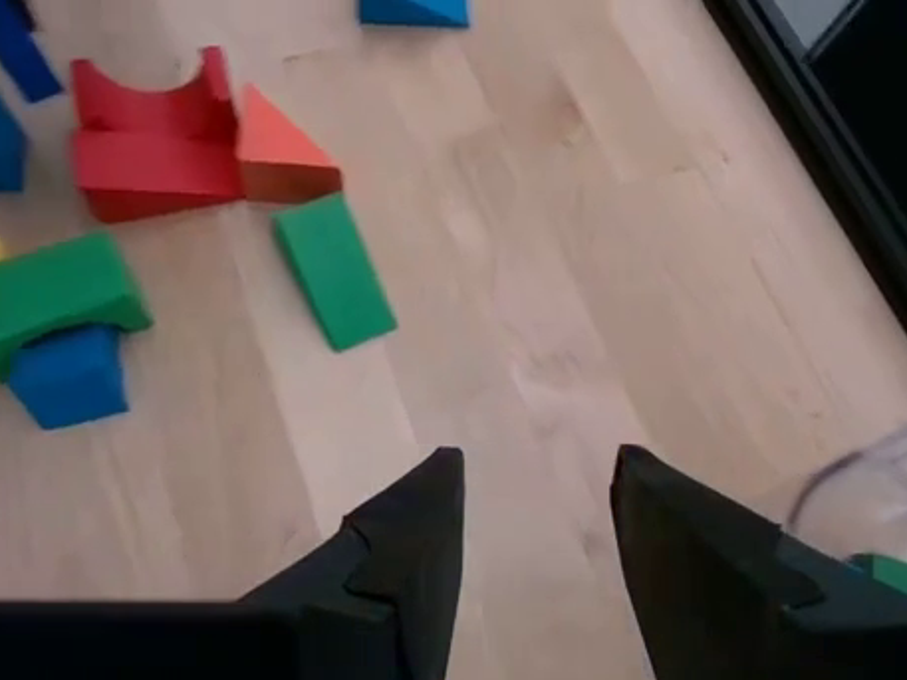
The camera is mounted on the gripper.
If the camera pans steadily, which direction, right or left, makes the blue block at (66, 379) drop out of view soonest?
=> Right.
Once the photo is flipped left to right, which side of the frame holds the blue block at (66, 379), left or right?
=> Right.
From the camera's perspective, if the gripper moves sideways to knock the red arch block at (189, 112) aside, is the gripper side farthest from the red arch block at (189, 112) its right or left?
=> Right.
